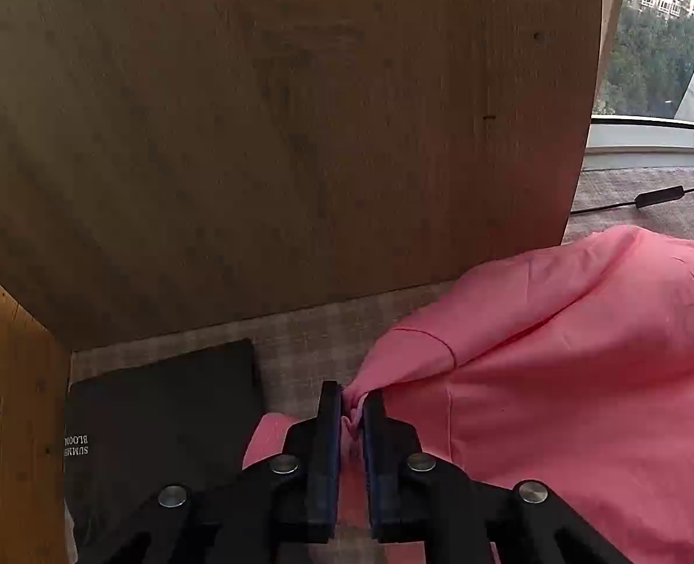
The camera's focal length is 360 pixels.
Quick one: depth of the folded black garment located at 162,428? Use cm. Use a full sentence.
The distance from the camera to the folded black garment located at 162,428 is 25.0 centimeters.
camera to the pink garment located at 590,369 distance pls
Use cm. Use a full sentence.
The estimated depth of the pink garment located at 590,369 from the camera is 14.1 centimeters.
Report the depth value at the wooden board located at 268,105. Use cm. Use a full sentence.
The wooden board located at 268,105 is at a depth of 14.2 centimeters.
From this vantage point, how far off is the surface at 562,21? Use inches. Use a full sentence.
The depth of the surface at 562,21 is 4.4 inches.
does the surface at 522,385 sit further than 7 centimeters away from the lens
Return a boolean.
True
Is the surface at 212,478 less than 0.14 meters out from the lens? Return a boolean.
False
